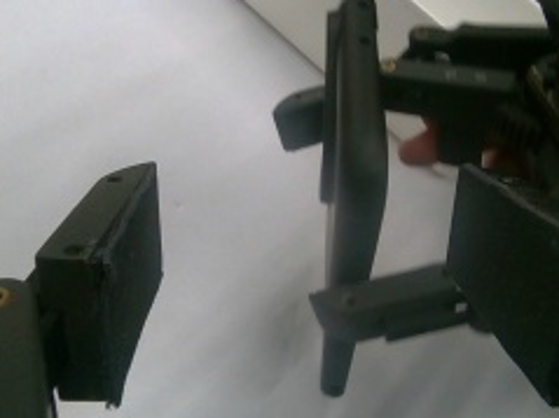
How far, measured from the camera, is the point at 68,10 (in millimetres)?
327

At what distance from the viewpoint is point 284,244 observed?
0.985ft

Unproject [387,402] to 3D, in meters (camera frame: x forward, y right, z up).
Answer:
(0.276, 0.057, -0.103)

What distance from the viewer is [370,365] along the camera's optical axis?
0.284 m

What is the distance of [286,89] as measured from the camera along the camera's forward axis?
35.9cm

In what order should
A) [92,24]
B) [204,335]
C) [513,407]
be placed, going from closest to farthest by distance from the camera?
[204,335] < [513,407] < [92,24]

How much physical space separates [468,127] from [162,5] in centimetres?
26.1

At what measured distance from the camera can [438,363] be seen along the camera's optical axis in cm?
29.9

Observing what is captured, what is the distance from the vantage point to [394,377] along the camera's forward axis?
0.285 meters

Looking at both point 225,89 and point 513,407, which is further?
point 225,89

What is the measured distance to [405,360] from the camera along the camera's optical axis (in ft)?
0.957

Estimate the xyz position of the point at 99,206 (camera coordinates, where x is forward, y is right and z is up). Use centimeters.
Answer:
(8.5, -3.1, 0.0)

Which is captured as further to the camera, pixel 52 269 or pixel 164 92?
pixel 164 92

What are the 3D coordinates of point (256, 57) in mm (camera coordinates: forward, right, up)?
(364, -17, 111)

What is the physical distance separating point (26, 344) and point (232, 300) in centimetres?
21.4

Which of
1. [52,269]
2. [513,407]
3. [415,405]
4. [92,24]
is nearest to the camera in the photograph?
[52,269]

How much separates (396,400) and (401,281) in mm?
167

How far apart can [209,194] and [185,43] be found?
0.398 ft

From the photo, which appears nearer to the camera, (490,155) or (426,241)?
(490,155)

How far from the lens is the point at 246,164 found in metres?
0.317

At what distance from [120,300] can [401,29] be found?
28.0 centimetres

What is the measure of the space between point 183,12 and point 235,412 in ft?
0.893

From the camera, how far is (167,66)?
1.092ft
